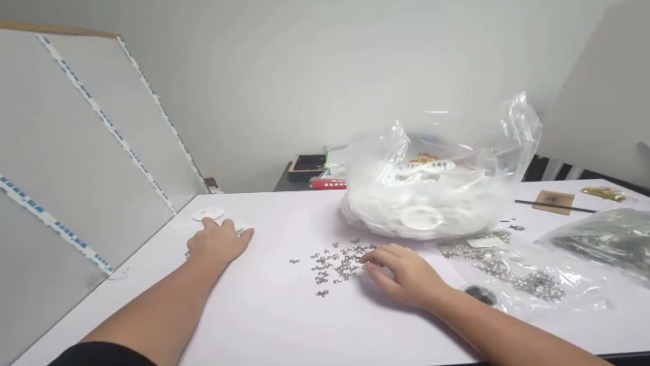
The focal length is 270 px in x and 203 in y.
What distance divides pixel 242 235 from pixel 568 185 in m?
0.890

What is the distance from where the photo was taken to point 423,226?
43.5 centimetres

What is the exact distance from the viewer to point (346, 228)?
0.569 meters

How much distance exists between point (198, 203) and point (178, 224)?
12.0cm

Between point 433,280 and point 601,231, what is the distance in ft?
1.200

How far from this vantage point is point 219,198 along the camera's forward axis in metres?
0.806

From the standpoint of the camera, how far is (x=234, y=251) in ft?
1.645

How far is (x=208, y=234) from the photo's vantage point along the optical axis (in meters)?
0.508

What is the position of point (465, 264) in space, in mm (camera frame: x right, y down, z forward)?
(241, 184, 422)

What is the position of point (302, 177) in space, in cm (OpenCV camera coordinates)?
(-8.5, -2.3, 116.4)

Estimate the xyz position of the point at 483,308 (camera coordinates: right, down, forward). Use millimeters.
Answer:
(190, 198, 281)

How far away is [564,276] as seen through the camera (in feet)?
1.069

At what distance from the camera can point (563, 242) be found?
17.68 inches

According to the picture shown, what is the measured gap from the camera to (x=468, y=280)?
384mm

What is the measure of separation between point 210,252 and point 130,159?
0.316m

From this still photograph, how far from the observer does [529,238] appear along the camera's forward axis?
0.483 m
